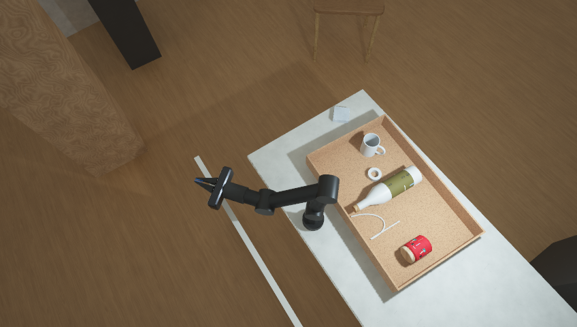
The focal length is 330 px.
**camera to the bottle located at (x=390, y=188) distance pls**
~1.29 m.

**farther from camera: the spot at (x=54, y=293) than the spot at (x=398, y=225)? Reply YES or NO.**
YES.

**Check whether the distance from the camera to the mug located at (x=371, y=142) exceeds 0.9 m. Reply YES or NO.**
YES.

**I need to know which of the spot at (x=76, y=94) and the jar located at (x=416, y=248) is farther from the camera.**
The spot at (x=76, y=94).

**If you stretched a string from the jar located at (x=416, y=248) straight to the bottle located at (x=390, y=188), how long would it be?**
~0.24 m.

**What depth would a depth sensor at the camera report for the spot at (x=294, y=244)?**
~1.90 m.

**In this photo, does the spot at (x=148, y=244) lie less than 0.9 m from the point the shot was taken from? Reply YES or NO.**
NO.

